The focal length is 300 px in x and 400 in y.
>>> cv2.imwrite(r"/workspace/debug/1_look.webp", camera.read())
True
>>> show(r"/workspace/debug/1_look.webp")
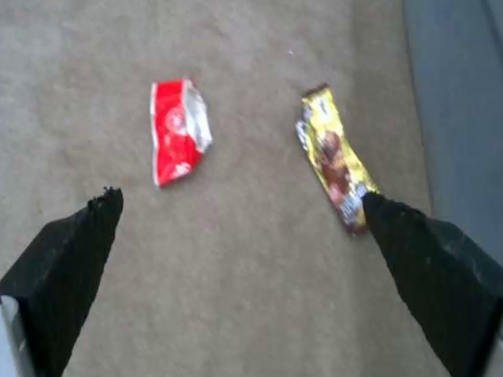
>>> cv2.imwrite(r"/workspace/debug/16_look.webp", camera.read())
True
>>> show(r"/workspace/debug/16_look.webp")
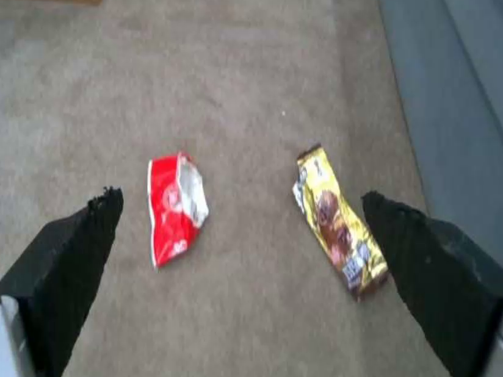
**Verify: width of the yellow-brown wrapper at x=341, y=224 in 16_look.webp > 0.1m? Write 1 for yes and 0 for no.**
0

